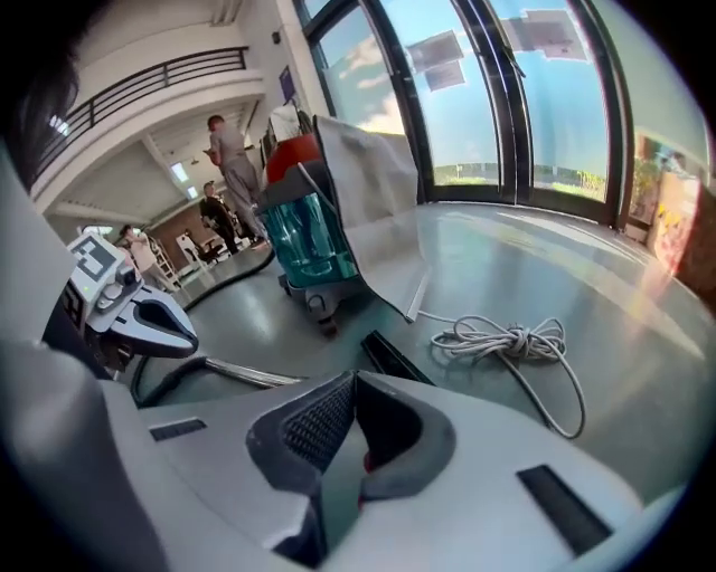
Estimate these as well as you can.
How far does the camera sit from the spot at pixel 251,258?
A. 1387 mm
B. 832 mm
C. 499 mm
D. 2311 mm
A
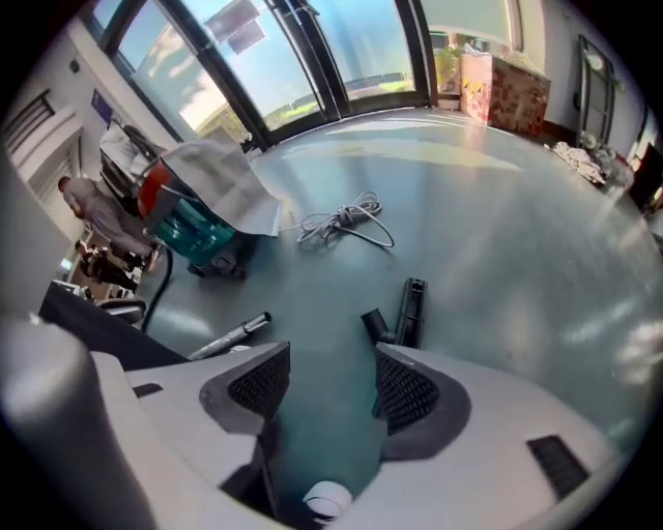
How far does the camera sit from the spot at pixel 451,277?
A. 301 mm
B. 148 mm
A
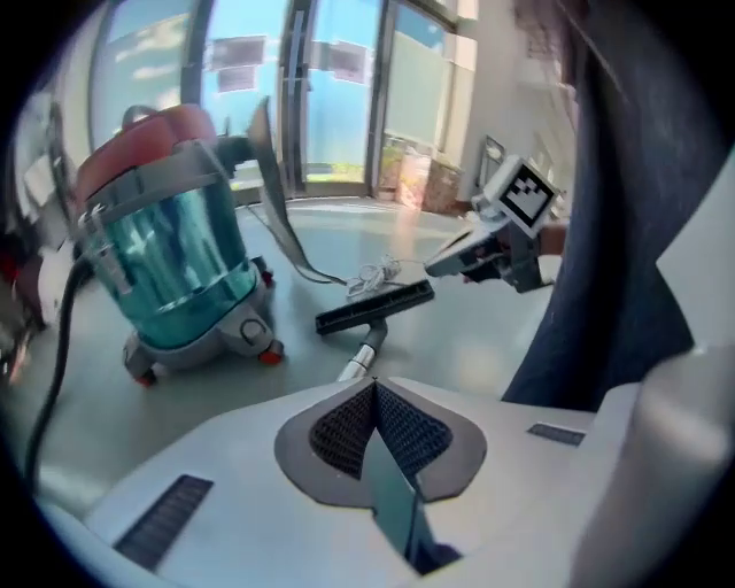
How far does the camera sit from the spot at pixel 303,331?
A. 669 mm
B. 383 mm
B
